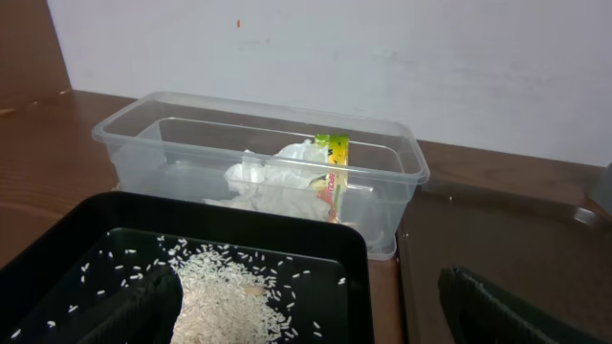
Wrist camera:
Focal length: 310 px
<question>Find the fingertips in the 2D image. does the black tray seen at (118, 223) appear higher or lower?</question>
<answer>higher</answer>
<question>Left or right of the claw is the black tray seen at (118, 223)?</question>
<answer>left</answer>
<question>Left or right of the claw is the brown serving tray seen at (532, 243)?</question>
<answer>right</answer>
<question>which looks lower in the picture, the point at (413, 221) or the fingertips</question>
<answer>the fingertips</answer>
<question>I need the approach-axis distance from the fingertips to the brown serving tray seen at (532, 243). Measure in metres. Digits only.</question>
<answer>0.232</answer>
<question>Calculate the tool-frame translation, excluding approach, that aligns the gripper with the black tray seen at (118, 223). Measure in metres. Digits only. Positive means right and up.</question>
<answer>(-0.198, -0.116)</answer>
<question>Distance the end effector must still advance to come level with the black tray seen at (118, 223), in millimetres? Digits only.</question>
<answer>193</answer>
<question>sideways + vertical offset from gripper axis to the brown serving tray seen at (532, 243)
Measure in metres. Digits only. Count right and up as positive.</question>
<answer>(0.276, -0.173)</answer>
